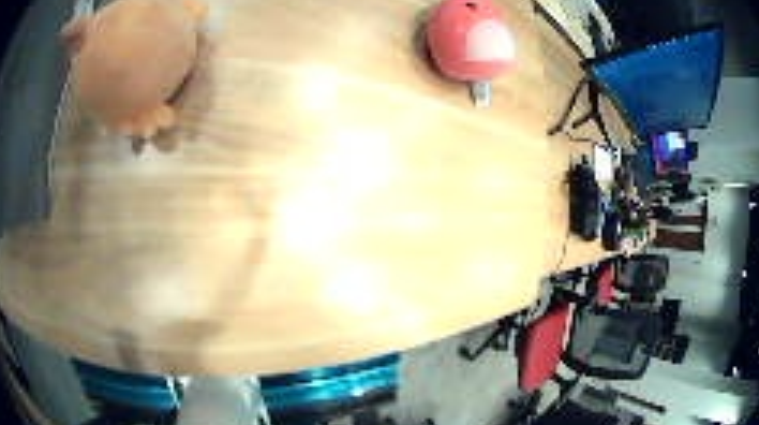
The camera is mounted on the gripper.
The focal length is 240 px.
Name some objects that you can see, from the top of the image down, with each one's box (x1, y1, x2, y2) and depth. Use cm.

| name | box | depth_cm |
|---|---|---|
| red office chair | [592, 261, 617, 309] | 160.0 |
| red office chair | [518, 303, 576, 393] | 97.9 |

